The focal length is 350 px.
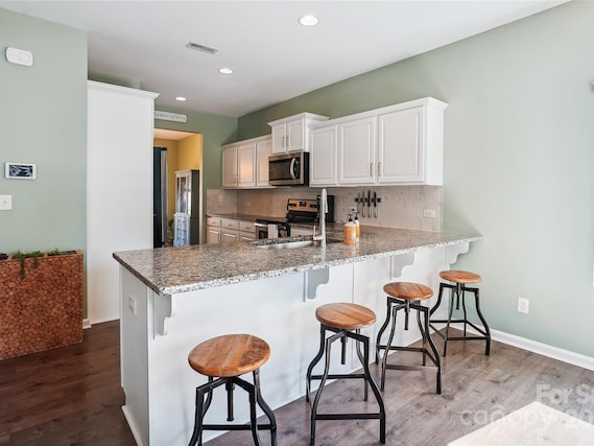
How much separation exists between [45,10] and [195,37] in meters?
1.13

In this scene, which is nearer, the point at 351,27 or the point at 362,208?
the point at 351,27

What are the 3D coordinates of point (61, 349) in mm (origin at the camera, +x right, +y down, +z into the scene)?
(-1899, 1018, 2929)

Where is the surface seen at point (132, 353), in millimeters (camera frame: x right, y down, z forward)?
(-862, 684, 1889)

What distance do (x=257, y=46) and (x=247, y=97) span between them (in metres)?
1.80

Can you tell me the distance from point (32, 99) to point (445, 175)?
365cm

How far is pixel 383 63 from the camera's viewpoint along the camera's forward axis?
12.3ft

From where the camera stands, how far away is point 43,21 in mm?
3023

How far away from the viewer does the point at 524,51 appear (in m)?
2.75

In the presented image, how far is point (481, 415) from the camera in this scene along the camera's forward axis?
6.43 feet

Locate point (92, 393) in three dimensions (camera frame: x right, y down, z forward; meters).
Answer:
(-1.27, 1.06, 2.25)

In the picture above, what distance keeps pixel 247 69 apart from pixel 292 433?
3.62 m

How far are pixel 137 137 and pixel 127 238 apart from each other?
1074mm

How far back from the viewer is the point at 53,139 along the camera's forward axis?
312 centimetres

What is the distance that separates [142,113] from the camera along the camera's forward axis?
12.6 feet

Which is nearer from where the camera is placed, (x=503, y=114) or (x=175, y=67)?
(x=503, y=114)

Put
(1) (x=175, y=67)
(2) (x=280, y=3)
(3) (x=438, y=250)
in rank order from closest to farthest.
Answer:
(2) (x=280, y=3)
(3) (x=438, y=250)
(1) (x=175, y=67)

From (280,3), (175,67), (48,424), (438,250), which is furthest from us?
(175,67)

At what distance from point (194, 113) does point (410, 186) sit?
13.0 feet

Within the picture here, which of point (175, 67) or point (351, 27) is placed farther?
point (175, 67)

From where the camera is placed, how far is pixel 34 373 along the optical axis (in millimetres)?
2528

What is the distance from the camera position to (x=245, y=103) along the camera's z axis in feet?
18.1

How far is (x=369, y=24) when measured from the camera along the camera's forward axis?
2.93 metres
